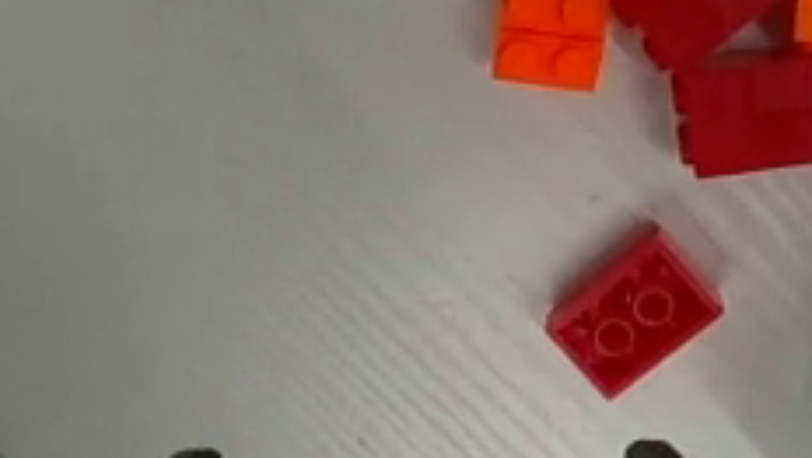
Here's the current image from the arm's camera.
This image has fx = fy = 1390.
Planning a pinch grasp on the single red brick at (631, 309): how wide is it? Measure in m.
0.024
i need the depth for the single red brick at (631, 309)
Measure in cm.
21.8
